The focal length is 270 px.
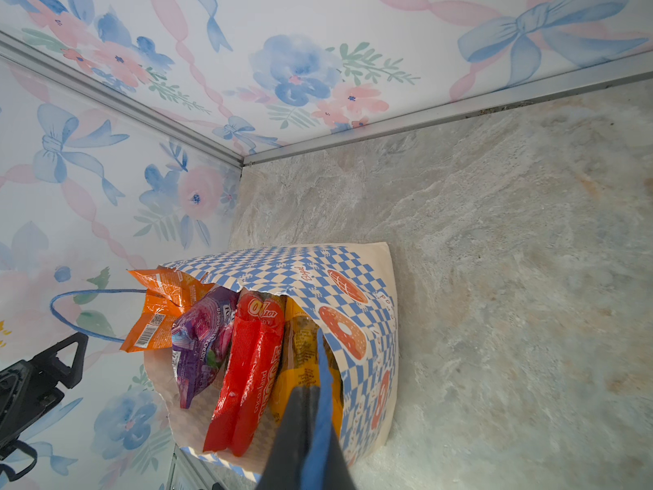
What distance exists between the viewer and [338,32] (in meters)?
0.358

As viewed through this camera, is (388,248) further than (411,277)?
Yes

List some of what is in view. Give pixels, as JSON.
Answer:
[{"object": "yellow pack", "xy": [298, 369]}]

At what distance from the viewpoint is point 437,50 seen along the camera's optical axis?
362 millimetres

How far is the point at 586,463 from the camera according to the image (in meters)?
0.279

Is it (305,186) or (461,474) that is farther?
(305,186)

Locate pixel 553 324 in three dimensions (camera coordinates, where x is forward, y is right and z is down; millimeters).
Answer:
(312, 242, 80)

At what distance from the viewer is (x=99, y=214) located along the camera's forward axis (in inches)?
22.71

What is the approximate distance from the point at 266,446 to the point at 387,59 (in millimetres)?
455

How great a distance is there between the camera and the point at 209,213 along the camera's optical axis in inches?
30.72

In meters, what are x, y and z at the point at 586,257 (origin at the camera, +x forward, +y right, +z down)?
(0.305, 0.270, 0.012)

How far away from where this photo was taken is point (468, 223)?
1.252ft

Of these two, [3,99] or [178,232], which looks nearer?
[3,99]

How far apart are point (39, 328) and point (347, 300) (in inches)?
25.41

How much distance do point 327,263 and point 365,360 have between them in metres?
0.104

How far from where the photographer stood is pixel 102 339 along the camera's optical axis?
0.587 metres

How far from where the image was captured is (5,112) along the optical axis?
0.464m

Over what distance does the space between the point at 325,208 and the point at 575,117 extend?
36.7 cm
